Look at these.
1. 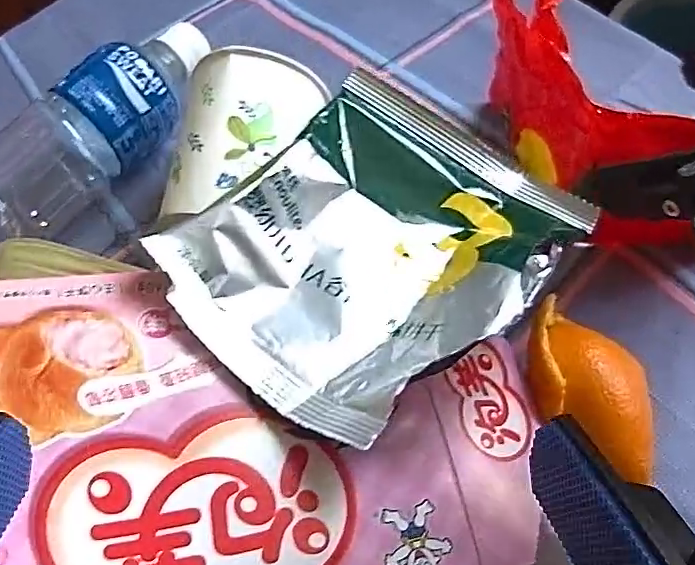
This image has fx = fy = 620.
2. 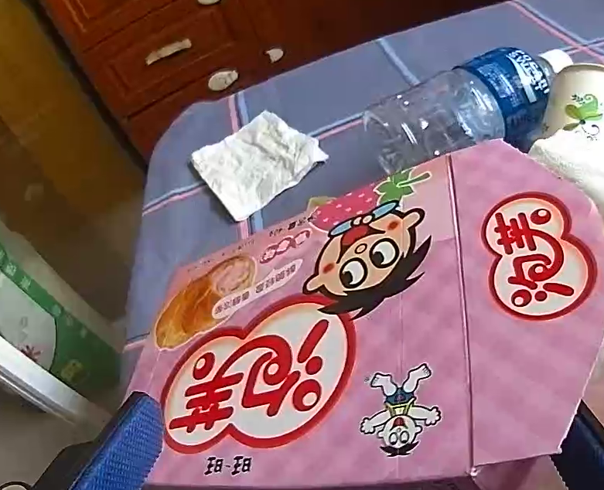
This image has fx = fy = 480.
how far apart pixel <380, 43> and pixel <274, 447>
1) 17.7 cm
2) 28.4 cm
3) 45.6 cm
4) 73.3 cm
3
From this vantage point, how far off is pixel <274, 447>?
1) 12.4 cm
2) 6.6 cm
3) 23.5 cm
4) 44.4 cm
1
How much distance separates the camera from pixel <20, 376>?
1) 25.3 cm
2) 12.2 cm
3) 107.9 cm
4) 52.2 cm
4
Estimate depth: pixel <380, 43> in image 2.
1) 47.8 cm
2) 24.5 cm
1
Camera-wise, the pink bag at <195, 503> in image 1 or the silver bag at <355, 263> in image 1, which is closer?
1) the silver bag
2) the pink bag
2
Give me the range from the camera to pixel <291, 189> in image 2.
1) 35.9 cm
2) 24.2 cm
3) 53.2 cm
1
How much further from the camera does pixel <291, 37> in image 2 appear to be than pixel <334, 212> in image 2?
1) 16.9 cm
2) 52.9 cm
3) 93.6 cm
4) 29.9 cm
3
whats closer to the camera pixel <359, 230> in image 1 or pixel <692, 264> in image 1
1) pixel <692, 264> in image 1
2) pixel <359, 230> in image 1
2
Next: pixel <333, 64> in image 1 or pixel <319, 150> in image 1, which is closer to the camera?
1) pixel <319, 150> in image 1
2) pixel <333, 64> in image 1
1
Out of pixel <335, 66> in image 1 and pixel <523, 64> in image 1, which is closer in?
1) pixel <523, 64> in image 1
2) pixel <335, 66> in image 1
1
